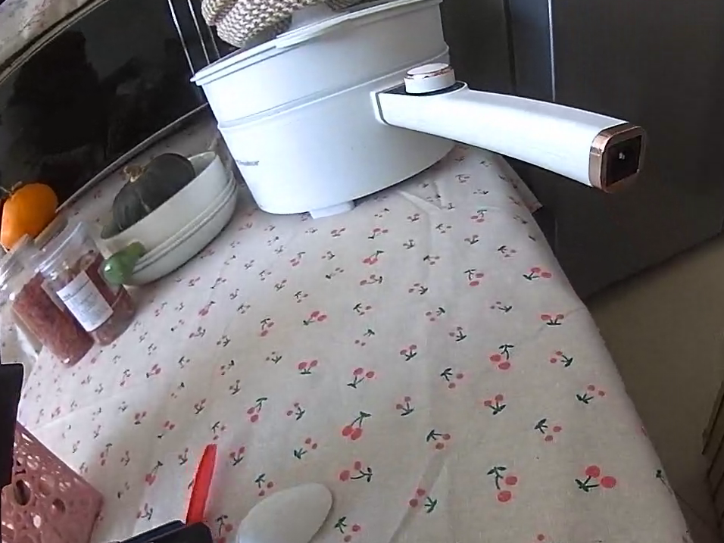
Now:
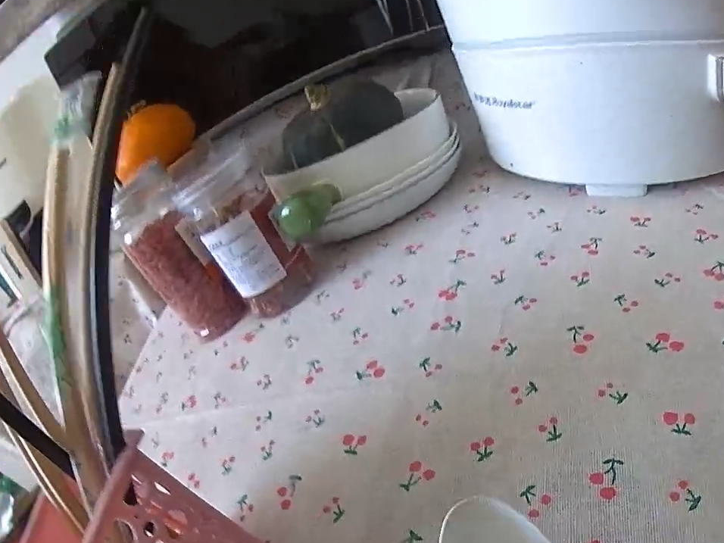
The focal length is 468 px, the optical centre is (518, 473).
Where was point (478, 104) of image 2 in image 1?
[236, 163]
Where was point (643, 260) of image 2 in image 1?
[325, 262]
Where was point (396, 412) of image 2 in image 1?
[162, 393]
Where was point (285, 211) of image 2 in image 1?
[107, 267]
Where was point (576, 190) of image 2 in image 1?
[305, 216]
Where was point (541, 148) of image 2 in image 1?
[273, 192]
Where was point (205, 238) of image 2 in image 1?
[59, 292]
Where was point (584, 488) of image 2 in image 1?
[244, 418]
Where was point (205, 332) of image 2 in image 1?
[67, 360]
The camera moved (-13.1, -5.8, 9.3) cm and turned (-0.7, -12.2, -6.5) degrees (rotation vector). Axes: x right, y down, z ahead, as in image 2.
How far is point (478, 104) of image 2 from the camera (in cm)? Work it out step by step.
Match in image 1: (236, 163)
Lens distortion: too large to triangulate
Depth by eye ≈ 25.4 cm
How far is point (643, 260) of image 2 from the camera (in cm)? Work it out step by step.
Match in image 1: (325, 262)
Lens distortion: too large to triangulate
Depth by eye ≈ 23.8 cm
